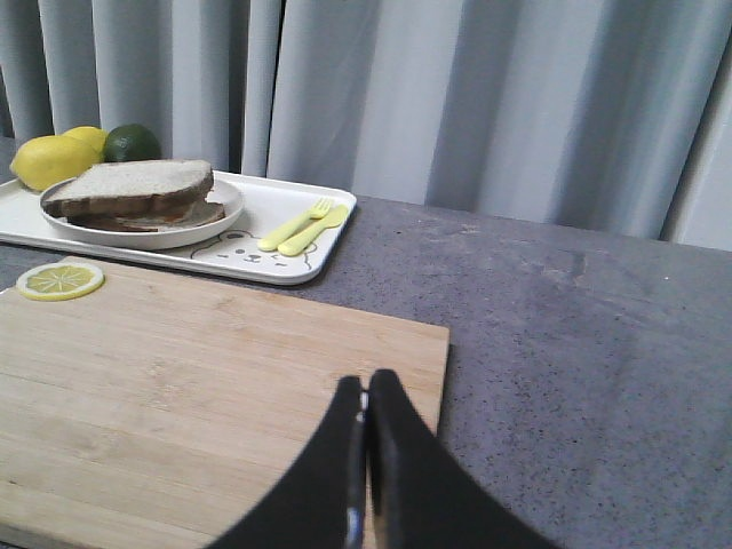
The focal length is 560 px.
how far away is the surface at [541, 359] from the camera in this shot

44 cm

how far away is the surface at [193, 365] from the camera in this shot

36 cm

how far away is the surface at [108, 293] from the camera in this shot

43 cm

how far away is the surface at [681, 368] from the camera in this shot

45 cm

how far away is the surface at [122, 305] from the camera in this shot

42 cm

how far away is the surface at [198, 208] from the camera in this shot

57 cm

